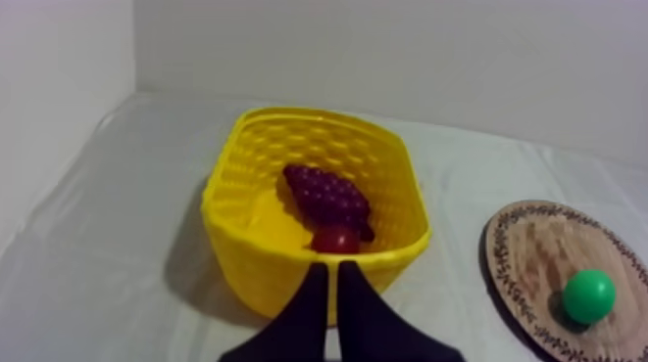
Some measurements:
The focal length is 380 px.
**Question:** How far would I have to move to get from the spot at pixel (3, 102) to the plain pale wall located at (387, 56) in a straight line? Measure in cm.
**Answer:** 62.6 centimetres.

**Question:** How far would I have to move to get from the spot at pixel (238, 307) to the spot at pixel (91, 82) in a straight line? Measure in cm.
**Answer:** 45.3 centimetres.

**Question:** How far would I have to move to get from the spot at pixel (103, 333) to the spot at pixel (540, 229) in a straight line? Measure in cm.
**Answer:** 58.0 centimetres.

